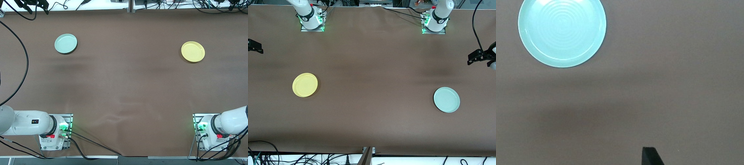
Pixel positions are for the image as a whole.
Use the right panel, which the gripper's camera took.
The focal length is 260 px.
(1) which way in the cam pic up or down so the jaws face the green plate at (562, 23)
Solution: That's a move up.
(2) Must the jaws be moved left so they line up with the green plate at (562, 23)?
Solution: yes
